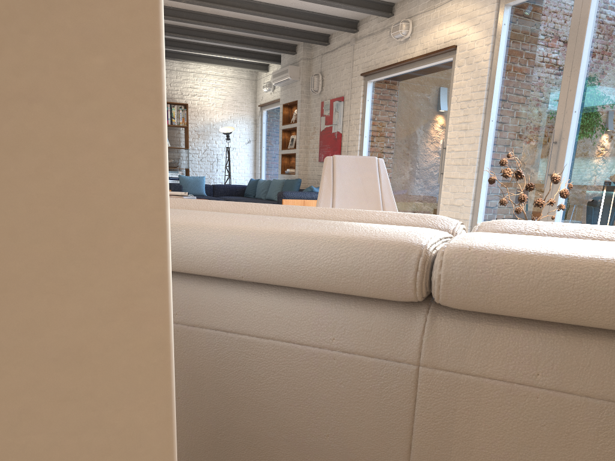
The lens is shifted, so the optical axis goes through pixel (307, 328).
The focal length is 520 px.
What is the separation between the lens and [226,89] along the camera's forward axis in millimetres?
11113

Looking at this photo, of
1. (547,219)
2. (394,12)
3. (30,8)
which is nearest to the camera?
(30,8)

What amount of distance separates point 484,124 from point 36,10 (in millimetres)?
5943

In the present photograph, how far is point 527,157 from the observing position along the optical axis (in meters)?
5.18

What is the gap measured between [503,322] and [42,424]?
1.89ft

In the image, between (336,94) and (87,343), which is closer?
(87,343)

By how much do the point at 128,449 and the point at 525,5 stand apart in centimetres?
606

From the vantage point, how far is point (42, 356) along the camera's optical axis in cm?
41

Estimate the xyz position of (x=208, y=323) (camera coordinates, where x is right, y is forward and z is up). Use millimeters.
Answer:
(-171, 906, 7)

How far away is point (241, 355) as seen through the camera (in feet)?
2.92

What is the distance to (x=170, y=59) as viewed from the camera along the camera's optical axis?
9.93 m

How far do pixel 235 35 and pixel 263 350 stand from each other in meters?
9.13

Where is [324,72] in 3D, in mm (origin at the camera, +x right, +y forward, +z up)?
(280, 8560, 4183)

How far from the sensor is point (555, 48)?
4.79 m

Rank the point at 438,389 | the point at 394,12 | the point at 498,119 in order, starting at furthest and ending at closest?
the point at 394,12 → the point at 498,119 → the point at 438,389

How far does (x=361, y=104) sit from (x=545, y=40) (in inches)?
125

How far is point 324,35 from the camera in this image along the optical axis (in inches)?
326

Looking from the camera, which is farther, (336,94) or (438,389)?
(336,94)

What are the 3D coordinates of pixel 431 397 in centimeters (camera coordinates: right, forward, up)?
(18, 76, -10)

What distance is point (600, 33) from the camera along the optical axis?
4.40 metres

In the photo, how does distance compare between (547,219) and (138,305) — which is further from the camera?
(547,219)

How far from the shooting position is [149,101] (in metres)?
0.39

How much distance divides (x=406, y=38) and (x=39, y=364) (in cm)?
733
